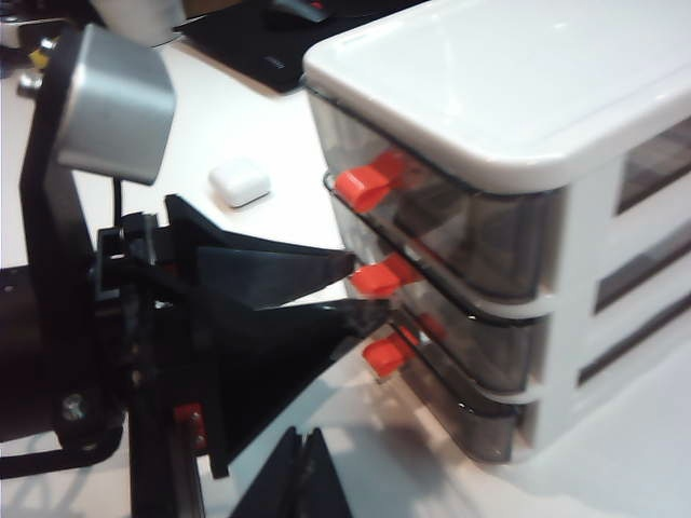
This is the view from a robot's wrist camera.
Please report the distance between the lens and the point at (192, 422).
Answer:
15.1 centimeters
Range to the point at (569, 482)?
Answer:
21.8 centimeters
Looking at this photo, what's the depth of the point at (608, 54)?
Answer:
16.5 centimeters
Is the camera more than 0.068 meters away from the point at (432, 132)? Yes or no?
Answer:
yes
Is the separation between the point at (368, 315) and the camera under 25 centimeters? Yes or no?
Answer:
yes
